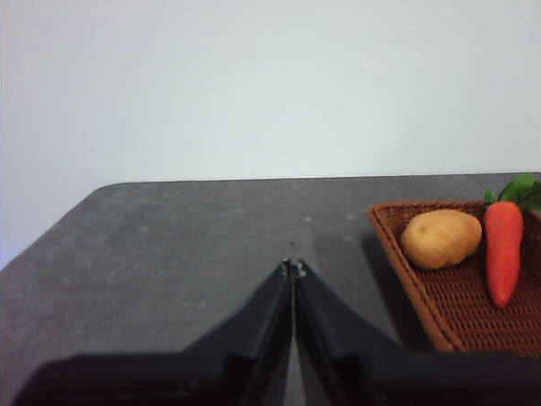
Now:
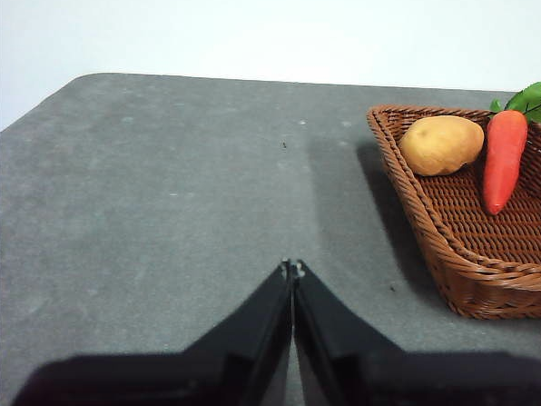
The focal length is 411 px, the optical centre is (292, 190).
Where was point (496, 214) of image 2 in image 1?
[502, 306]
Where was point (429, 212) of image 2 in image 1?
[433, 315]
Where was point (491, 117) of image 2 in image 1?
[486, 208]
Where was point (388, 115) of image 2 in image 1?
[387, 211]
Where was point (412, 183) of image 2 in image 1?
[414, 284]
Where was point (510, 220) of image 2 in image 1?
[517, 311]
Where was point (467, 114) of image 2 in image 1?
[463, 206]
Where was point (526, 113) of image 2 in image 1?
[519, 202]
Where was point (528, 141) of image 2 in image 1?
[526, 229]
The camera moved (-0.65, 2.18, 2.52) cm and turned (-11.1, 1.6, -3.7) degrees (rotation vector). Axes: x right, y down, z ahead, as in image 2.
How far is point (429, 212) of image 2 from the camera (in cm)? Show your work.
Same point in image 1: (433, 315)
Lens distortion: small
Corrected for the turn = (433, 315) rotated by (11.1, -1.6, 3.7) degrees = (409, 239)
Disparity in y = 239 - 212 = 27 px
Pixels from centre = 239 - 190 = 49 px
Depth = (focal length * move down - pixels from centre * move ahead) / disparity = (411 * 2.18 - 49 * 2.52) / 27 = (895.98 - 123.48) / 27 = 772.5 / 27 = 28.6 cm
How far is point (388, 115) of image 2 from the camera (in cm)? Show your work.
Same point in image 1: (387, 211)
Lens distortion: small
Corrected for the turn = (387, 211) rotated by (11.1, -1.6, 3.7) degrees = (377, 137)
Disparity in y = 137 - 115 = 22 px
Pixels from centre = 137 - 190 = -53 px
Depth = (focal length * move down - pixels from centre * move ahead) / disparity = (411 * 2.18 - (-53) * 2.52) / 22 = (895.98 - (-133.56)) / 22 = 1029.54 / 22 = 46.8 cm
